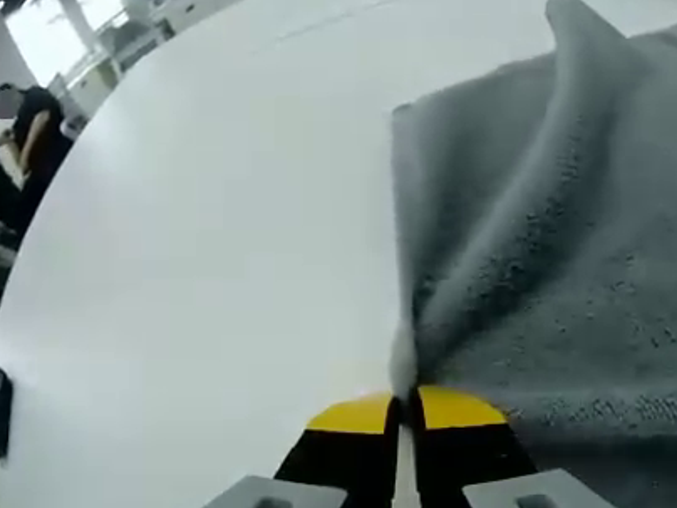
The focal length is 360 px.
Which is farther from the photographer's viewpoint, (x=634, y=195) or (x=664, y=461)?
(x=634, y=195)

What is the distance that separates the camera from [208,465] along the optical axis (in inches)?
5.13

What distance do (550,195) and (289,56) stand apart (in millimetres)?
329

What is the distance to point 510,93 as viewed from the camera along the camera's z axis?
0.177 meters

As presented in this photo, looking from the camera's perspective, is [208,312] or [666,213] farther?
[208,312]

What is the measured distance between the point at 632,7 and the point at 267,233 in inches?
18.03

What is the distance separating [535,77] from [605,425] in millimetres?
198

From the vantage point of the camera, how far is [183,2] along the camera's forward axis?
186.6 centimetres

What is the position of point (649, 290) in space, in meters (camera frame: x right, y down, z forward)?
(0.115, 0.016, 0.095)

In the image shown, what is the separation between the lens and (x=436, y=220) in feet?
0.498

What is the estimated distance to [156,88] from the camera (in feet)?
1.682

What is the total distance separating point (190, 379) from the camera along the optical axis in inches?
6.23

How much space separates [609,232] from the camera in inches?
4.52

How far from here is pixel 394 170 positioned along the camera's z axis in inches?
7.14

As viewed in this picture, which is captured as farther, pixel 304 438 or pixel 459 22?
pixel 459 22

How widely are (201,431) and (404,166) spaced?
164 millimetres

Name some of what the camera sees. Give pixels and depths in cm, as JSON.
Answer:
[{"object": "white tabletop", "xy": [200, 220], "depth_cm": 22.5}, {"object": "grey towel", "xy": [652, 237], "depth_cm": 10.4}]

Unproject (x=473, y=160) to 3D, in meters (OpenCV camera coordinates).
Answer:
(0.065, -0.046, 0.161)
